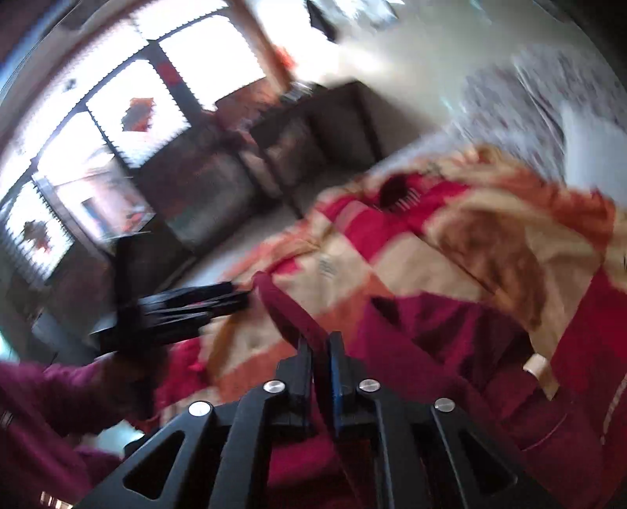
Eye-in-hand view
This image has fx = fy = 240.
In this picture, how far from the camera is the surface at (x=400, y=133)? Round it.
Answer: 1.30 m
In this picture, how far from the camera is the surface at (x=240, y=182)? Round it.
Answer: 2.11 m
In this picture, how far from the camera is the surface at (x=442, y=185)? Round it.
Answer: 0.37 m
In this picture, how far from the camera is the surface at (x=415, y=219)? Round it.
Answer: 0.35 m
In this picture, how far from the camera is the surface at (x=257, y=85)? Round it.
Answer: 1.51 m
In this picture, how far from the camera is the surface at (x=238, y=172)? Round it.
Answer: 2.04 m
